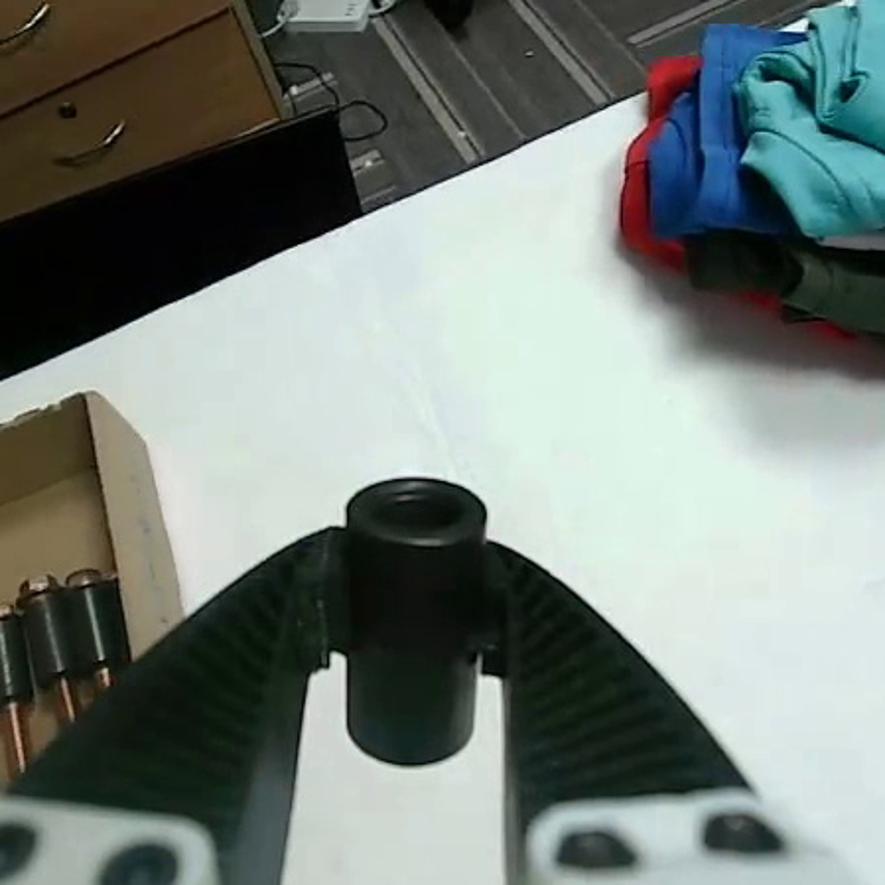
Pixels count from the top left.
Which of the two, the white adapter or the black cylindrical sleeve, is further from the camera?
white adapter
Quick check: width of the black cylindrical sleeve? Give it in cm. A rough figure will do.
2
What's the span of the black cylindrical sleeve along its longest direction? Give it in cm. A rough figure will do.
4
